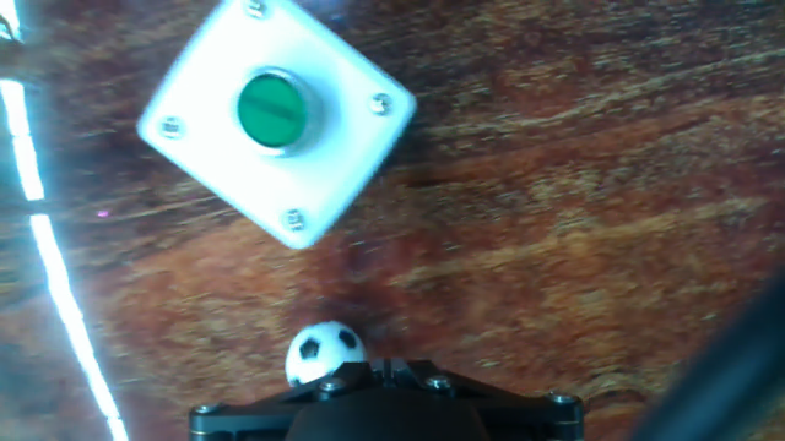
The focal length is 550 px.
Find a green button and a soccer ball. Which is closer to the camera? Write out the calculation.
Green button: pixel (271, 104), depth ≈ 18.1 cm
Soccer ball: pixel (317, 337), depth ≈ 24.8 cm
Comparison: 18.1 < 24.8
Closer: green button
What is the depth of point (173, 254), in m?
0.270
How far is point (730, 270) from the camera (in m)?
0.275
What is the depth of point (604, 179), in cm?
27.1
